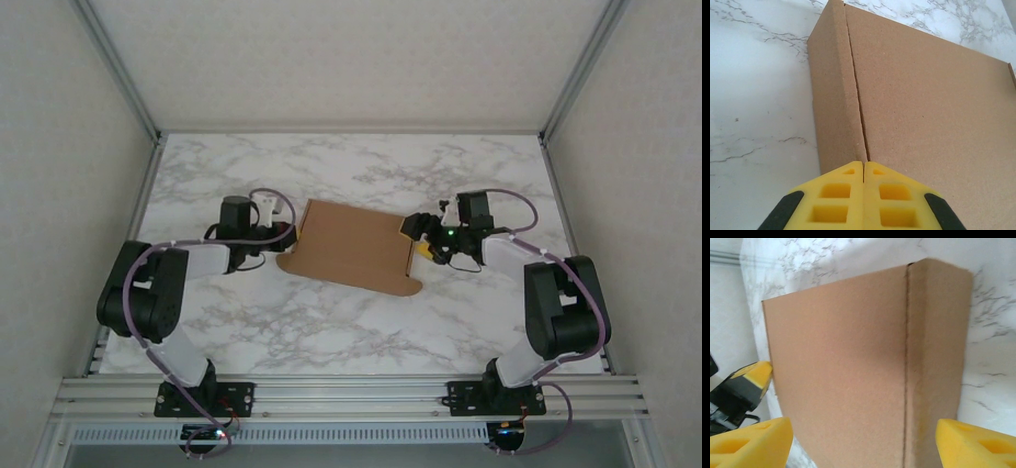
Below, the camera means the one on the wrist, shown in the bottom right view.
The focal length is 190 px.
Q1. between the matching end strip at x=935, y=358 and the surface at x=809, y=327 which is further from camera
Reply in plain English.
A1. It would be the surface at x=809, y=327.

Q2. How far into the scene is the surface at x=961, y=354, counting from the camera? Reply in plain English.
A2. Its depth is about 11.4 cm.

Q3. Is the surface at x=717, y=296 more in the foreground than the surface at x=978, y=459?
A3. no

Q4. Estimate the distance between the camera and the surface at x=747, y=293. Reply in plain English.
A4. About 63.9 cm from the camera.

Q5. distance from camera to the surface at x=1001, y=290? Reply in plain English.
A5. Its depth is about 9.8 cm.

Q6. Less than 4.8 cm from the camera: is that where the surface at x=958, y=366 is?
A6. no

